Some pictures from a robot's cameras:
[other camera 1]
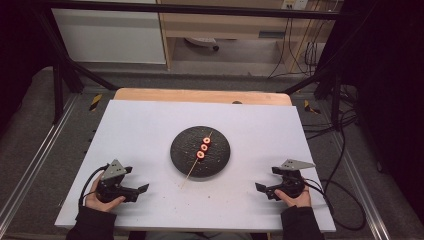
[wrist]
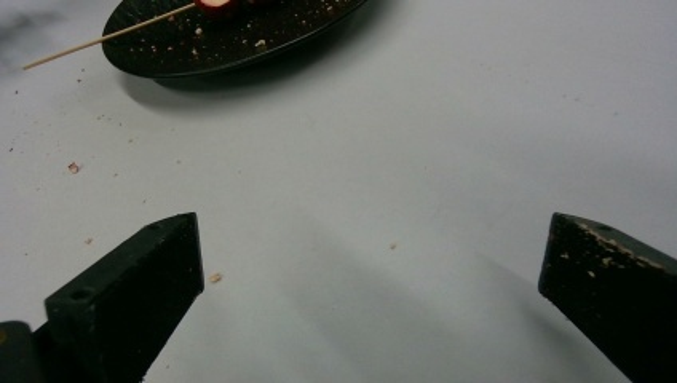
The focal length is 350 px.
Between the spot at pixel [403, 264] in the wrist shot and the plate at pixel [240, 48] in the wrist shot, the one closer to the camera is the spot at pixel [403, 264] in the wrist shot.
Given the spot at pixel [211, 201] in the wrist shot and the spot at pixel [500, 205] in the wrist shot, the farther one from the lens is the spot at pixel [211, 201] in the wrist shot.
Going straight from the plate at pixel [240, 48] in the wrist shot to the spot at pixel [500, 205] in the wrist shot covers 16cm.
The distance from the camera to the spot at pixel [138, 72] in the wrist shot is 20cm.
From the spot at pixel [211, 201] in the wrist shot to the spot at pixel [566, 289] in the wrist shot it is 14cm.
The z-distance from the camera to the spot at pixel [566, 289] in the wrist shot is 8cm.
